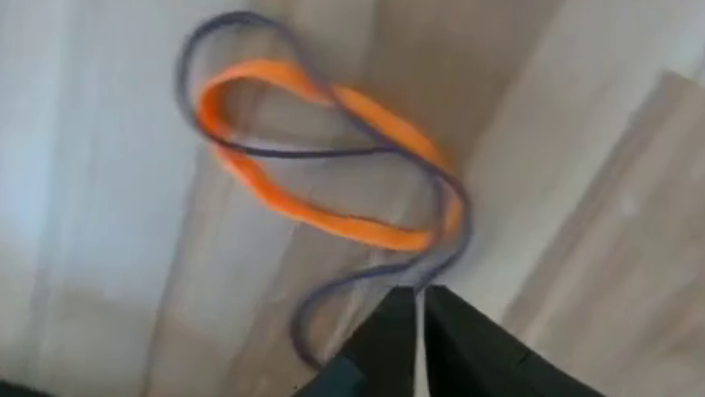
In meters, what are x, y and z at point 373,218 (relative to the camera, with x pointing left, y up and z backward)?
(-0.006, -0.006, -0.146)

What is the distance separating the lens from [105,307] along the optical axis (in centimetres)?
16.7

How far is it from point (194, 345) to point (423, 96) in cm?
11.0

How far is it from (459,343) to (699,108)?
9.9cm

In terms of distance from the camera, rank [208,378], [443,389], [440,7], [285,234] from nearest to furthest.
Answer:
1. [443,389]
2. [440,7]
3. [285,234]
4. [208,378]

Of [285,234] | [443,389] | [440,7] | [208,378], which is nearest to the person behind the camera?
[443,389]

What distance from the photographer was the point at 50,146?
0.145 metres

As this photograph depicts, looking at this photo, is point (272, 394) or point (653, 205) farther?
point (272, 394)

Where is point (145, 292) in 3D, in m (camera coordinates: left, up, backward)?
(0.065, -0.030, -0.163)

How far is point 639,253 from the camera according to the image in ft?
0.471

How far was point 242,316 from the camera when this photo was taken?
16.4 cm

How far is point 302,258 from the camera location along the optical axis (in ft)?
0.503

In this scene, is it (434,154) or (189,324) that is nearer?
(434,154)

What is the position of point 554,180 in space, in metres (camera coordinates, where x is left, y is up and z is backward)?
(-0.055, 0.005, -0.137)

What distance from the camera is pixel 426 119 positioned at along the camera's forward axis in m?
0.134

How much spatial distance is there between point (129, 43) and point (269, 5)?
37 mm

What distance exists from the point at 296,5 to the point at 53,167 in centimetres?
8.3

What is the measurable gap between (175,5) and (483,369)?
0.110 meters

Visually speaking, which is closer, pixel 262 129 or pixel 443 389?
pixel 443 389

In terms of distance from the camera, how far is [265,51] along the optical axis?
130mm

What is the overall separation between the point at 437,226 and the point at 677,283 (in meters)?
0.074

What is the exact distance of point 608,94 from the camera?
5.00 inches

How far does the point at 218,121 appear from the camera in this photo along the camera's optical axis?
0.454 ft
